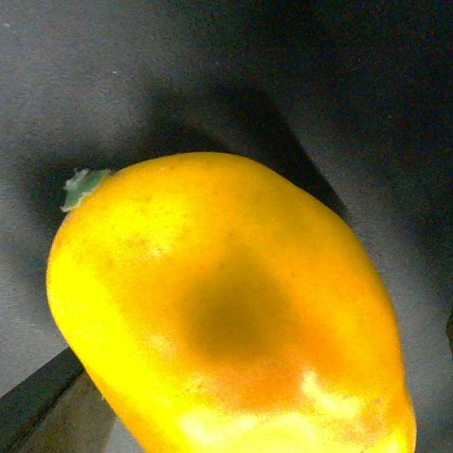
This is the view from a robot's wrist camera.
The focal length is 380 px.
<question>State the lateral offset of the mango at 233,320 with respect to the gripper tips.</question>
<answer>Left: 1.1 centimeters</answer>
